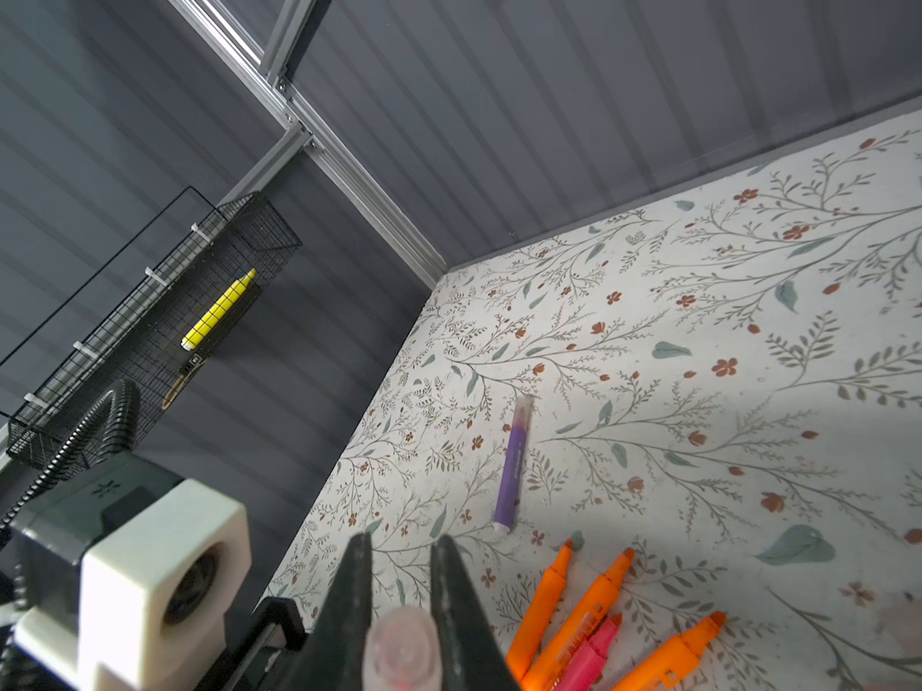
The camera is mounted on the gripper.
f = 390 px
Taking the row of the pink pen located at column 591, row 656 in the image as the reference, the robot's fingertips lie above it.
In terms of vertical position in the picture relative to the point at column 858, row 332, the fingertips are further down.
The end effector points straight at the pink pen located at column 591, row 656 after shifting 11.4 centimetres right and 18.3 centimetres down.
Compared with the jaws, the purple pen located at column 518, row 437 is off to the right.
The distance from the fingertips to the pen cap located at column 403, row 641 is 3.2 centimetres.
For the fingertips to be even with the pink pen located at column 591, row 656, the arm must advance 7.1 centimetres.
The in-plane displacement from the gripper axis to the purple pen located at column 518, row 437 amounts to 10.9 centimetres right and 16.8 centimetres down.
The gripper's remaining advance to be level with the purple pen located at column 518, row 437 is 24.5 centimetres.
